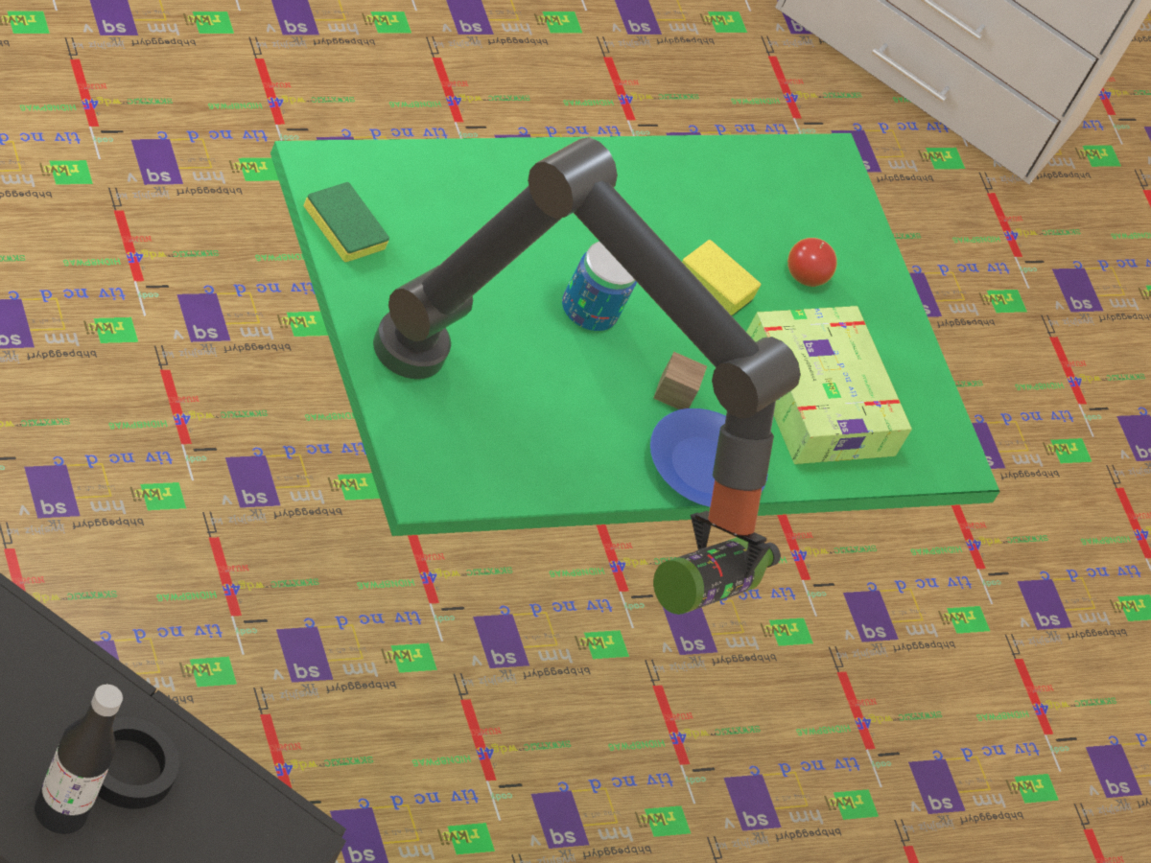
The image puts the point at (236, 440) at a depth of 6.4 m.
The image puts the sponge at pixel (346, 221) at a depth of 5.6 m.
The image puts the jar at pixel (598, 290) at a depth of 5.5 m.
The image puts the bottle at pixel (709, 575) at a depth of 5.2 m.
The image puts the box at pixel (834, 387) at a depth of 5.6 m.
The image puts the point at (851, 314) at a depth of 5.7 m.
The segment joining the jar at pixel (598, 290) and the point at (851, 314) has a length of 0.4 m.
